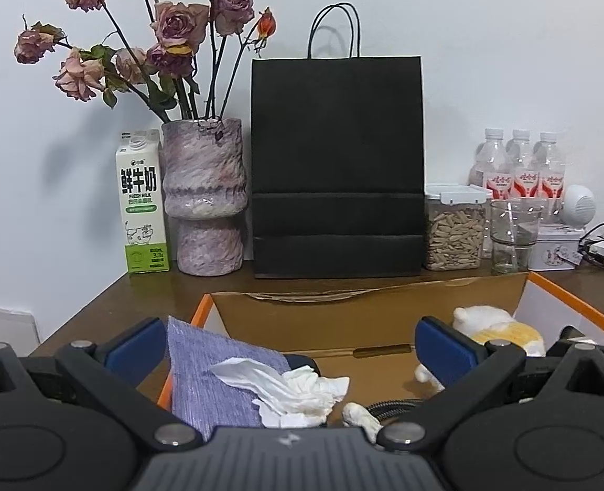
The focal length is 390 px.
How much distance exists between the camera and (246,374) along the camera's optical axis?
230 mm

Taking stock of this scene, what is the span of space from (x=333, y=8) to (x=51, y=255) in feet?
2.495

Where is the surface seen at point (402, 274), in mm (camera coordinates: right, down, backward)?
(155, 46, -589)

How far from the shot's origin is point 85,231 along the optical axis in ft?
2.345

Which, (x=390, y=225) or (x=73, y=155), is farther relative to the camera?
(x=73, y=155)

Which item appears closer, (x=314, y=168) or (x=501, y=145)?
(x=314, y=168)

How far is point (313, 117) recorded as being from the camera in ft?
1.790

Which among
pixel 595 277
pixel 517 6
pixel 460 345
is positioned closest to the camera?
pixel 460 345

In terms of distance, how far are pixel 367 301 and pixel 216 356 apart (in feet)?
0.531

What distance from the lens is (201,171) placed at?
55.1 cm

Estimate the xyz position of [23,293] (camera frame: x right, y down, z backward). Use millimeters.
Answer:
(-666, 126, -763)

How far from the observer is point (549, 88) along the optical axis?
0.608 meters

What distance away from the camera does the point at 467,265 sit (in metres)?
0.597

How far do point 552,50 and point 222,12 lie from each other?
2.052ft

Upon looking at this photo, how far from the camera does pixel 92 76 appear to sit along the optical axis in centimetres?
43.7

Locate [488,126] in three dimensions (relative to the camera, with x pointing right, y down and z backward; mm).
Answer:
(345, -214, -637)

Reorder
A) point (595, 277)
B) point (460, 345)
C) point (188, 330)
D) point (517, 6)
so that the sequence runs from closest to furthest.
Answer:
1. point (460, 345)
2. point (188, 330)
3. point (595, 277)
4. point (517, 6)

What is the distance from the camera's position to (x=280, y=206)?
0.576 m

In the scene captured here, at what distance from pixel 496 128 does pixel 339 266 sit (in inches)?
15.47

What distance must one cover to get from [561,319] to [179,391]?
1.080ft

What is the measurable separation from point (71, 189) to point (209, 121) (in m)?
0.377

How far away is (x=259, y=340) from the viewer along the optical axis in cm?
36.7

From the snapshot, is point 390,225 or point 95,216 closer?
point 390,225
